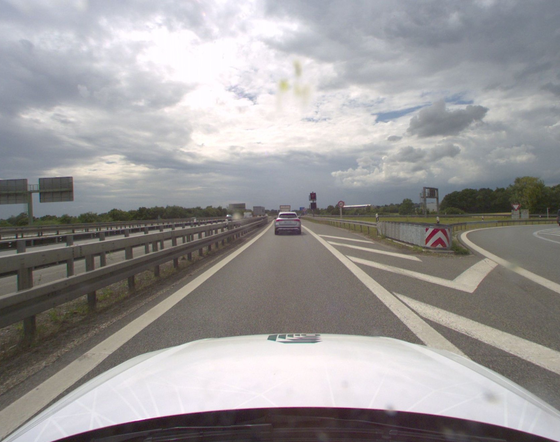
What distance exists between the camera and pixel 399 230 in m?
15.4

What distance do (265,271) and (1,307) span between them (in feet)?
18.8

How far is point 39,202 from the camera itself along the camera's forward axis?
57688 millimetres

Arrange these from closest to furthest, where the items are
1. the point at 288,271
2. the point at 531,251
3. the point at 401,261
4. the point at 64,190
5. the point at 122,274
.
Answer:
the point at 122,274 < the point at 288,271 < the point at 401,261 < the point at 531,251 < the point at 64,190

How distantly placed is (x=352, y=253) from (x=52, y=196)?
62.3 meters

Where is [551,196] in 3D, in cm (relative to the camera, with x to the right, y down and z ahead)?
(6624, -599, 7641)

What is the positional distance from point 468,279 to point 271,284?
4.35 metres

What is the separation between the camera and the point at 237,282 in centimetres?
728

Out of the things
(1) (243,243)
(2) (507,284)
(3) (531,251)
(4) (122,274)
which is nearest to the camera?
(4) (122,274)

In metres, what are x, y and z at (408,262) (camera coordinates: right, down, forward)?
(3.89, 1.22, 9.64)

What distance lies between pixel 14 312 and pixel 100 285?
1587mm

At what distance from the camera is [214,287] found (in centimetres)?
681

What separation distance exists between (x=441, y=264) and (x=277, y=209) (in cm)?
5782

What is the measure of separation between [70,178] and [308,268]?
61625 millimetres

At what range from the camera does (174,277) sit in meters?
8.38

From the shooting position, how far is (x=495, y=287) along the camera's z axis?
6.25 m

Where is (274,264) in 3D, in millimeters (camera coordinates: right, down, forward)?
(-145, 1307, 9808)

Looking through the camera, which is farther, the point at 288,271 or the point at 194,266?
the point at 194,266

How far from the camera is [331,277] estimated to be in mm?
7510

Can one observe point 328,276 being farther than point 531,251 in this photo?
No

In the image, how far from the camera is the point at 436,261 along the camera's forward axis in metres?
9.68

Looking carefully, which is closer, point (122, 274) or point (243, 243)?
point (122, 274)

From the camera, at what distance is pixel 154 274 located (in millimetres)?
8532
